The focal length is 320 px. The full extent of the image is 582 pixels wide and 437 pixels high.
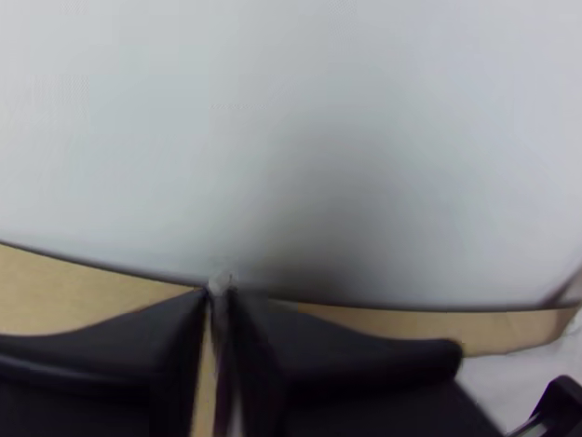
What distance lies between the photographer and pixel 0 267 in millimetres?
150

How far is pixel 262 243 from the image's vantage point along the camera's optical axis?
21.5cm

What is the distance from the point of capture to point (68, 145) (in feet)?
0.467

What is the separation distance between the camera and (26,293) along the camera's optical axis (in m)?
0.148

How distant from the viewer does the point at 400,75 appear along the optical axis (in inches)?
6.07

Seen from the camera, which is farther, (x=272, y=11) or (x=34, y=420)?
(x=272, y=11)

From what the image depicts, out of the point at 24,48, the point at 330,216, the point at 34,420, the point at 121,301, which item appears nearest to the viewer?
the point at 34,420

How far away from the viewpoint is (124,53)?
0.395 ft

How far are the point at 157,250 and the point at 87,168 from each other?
7.5 centimetres

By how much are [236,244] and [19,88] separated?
166mm

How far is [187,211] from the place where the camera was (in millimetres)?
187

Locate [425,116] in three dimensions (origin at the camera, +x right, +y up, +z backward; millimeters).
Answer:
(82, 58, -173)

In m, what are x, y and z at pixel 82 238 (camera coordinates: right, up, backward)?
(-0.139, -0.014, -0.185)

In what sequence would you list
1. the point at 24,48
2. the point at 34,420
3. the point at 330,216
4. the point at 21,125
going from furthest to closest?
1. the point at 330,216
2. the point at 21,125
3. the point at 24,48
4. the point at 34,420

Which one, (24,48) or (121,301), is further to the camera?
(121,301)

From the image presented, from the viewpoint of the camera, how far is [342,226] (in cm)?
21.8

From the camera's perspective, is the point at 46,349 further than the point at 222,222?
No

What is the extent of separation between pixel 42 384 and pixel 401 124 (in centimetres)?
19.1

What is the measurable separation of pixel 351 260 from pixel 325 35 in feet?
0.528

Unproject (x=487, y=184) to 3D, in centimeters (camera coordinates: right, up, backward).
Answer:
(15.8, 2.5, -21.9)

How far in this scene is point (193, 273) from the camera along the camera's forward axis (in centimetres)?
22.0

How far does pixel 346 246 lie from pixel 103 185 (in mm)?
168

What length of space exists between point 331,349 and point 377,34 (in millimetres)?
147
